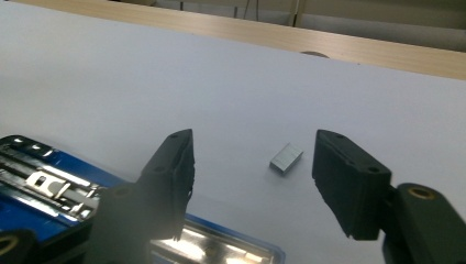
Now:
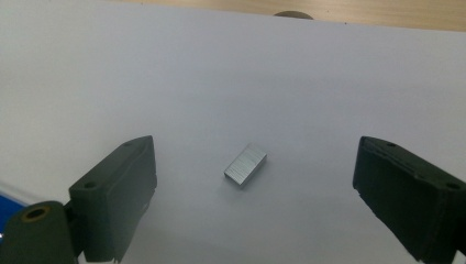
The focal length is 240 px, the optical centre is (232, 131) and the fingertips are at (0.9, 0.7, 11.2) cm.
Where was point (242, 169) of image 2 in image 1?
[284, 160]
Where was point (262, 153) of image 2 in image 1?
[299, 150]
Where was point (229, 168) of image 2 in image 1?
[274, 158]
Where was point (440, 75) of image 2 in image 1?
[434, 107]
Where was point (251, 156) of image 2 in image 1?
[291, 152]
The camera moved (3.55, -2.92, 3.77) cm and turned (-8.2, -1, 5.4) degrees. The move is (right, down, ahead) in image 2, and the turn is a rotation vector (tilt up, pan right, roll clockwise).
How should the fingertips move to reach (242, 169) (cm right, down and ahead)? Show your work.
Match in image 1: (284, 160)
Lens distortion: small
Corrected for the turn = (284, 160) rotated by (8.2, 1, -5.4) degrees = (289, 120)
Shift in y = 120 - 169 = -49 px
Pixels from centre = 120 - 131 = -11 px
Depth = (focal length · move down - pixels from centre · move ahead) / shift = (240 · (-2.92) - (-11) · 3.77) / (-49) = (-700.8 - (-41.47)) / (-49) = -659.33 / (-49) = 13.5 cm
Right of the camera = (x - centre x) · depth / focal length = (242 - 232) · 13.5 / 240 = 0.6 cm
Down from the camera = (y - centre y) · depth / focal length = (169 - 131) · 13.5 / 240 = 2.1 cm
From the fingertips = (right, down, depth) - fingertips = (0.6, 2.1, 13.5) - (0.9, 0.7, 11.2) = (-0.3, 1.4, 2.3) cm
Between the fingers? no
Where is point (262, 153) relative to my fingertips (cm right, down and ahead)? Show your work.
Match in image 1: (299, 150)
Lens distortion: small
Corrected for the turn = (299, 150) rotated by (8.2, 1, -5.4) degrees = (303, 109)
Shift in y = 109 - 153 = -44 px
Pixels from centre = 109 - 131 = -22 px
Depth = (focal length · move down - pixels from centre · move ahead) / shift = (240 · (-2.92) - (-22) · 3.77) / (-44) = (-700.8 - (-82.94)) / (-44) = -617.86 / (-44) = 14.0 cm
Right of the camera = (x - centre x) · depth / focal length = (262 - 232) · 14.0 / 240 = 1.8 cm
Down from the camera = (y - centre y) · depth / focal length = (153 - 131) · 14.0 / 240 = 1.3 cm
From the fingertips = (right, down, depth) - fingertips = (1.8, 1.3, 14.0) - (0.9, 0.7, 11.2) = (0.9, 0.6, 2.8) cm
Between the fingers? no
